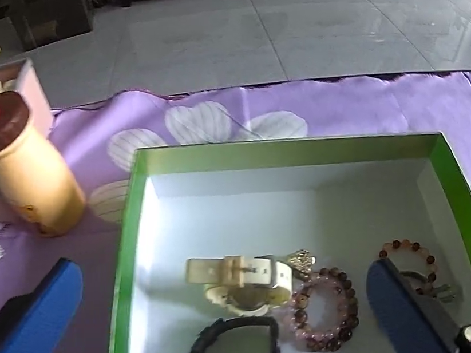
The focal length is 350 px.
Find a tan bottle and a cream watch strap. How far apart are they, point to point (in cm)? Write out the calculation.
Tan bottle: pixel (30, 173), depth: about 26.6 cm
Cream watch strap: pixel (240, 284), depth: about 22.5 cm
Difference across the image: about 18.8 cm
Depth difference = 26.6 - 22.5 = 4.1 cm
Distance = sqrt(difference across the image^2 + depth difference^2) = sqrt(18.8^2 + 4.1^2) = 19.2 cm
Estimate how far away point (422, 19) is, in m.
1.46
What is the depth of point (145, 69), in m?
1.27
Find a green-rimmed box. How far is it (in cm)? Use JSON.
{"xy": [338, 198], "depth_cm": 32.8}
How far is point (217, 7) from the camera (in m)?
1.54
